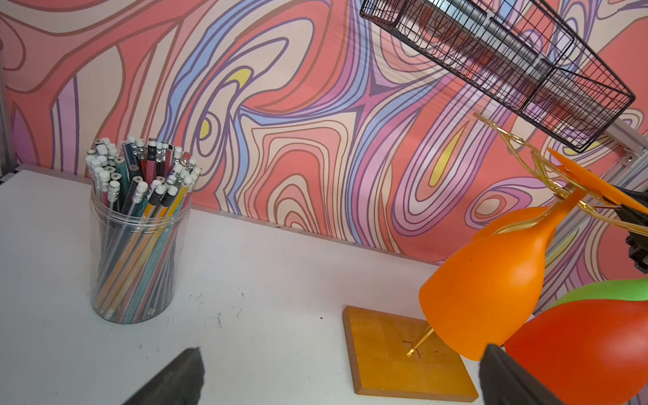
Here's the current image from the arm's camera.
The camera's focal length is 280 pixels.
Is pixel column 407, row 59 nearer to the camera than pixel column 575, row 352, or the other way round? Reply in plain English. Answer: Pixel column 575, row 352 sits closer.
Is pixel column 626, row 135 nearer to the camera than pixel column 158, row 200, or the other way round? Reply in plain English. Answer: Pixel column 158, row 200 sits closer.
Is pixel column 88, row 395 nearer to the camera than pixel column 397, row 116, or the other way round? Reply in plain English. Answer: Pixel column 88, row 395 sits closer.
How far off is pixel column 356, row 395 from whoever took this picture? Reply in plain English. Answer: Looks like 363 mm.
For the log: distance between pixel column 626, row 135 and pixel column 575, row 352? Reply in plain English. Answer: 662 mm or so.
